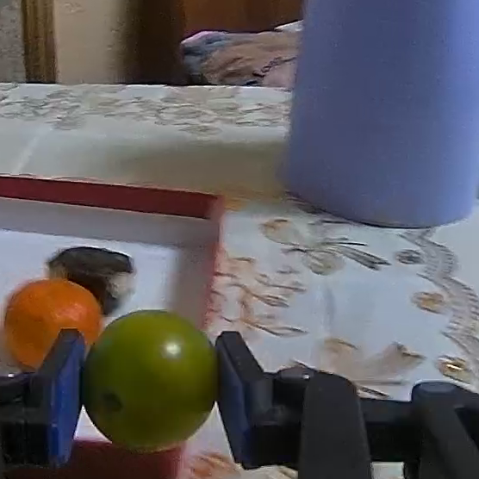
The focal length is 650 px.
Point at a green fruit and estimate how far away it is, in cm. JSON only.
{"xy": [150, 370], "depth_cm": 12.1}
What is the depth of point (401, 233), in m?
0.386
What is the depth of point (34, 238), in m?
0.374
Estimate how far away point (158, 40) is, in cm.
129.3
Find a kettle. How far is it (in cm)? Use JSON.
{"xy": [399, 106], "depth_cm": 37.5}
